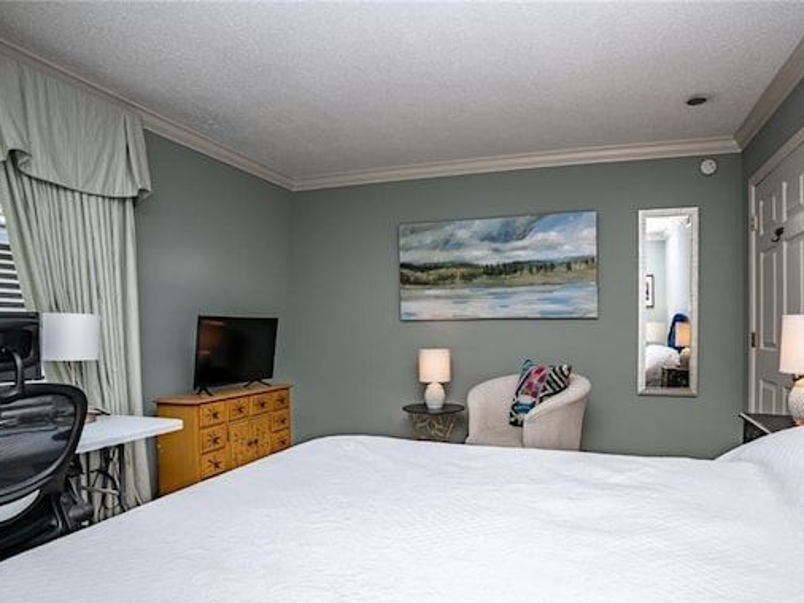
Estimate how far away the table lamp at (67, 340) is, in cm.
252.3
